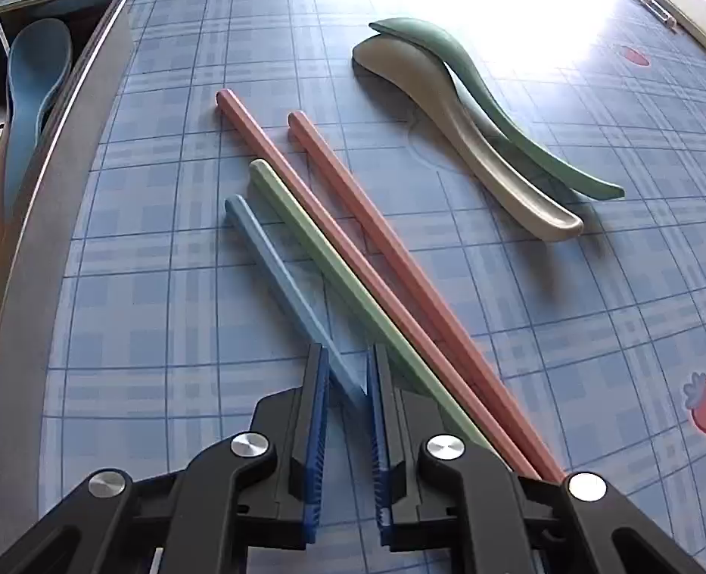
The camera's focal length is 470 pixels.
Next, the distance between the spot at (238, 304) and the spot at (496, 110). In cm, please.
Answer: 13.4 centimetres.
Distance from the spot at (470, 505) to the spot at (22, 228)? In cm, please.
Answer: 12.6 centimetres.
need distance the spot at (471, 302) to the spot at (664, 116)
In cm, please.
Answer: 20.0 centimetres.
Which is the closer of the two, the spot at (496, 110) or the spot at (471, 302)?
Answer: The spot at (471, 302).
